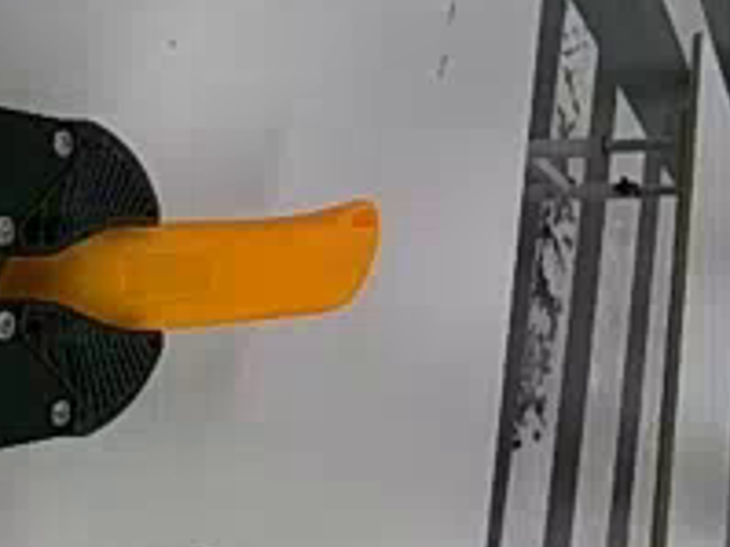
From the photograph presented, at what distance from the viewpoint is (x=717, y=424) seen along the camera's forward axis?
1403mm

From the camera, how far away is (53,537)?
258mm

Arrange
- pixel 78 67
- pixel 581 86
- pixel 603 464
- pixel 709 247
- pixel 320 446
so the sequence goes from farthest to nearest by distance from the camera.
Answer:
pixel 603 464, pixel 581 86, pixel 709 247, pixel 320 446, pixel 78 67

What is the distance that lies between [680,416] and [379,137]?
0.880 m

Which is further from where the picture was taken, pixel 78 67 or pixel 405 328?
pixel 405 328

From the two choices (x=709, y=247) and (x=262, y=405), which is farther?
(x=709, y=247)

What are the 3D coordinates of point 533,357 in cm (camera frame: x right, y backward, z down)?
(57.7, -269.2, 28.7)

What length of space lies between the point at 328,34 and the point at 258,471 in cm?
20.1

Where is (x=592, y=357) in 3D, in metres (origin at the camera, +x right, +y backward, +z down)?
(0.938, -3.234, 0.347)

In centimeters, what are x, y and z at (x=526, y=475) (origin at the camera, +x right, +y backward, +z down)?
(54.5, -265.4, 67.9)

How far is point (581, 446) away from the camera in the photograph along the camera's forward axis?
316.8 centimetres

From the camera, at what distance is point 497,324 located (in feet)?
1.788

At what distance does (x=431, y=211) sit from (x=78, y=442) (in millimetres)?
252

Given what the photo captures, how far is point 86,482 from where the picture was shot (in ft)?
0.880

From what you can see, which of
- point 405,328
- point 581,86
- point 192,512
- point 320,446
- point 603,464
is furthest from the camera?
point 603,464

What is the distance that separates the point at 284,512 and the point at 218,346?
0.292 ft

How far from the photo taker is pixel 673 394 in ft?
3.615

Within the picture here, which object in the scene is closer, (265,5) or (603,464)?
(265,5)

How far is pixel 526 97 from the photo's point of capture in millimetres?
576

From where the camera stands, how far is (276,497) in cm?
35.2

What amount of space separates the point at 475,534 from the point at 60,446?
1.096 ft

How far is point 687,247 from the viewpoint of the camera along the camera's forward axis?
3.750 feet

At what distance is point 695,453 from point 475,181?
909mm
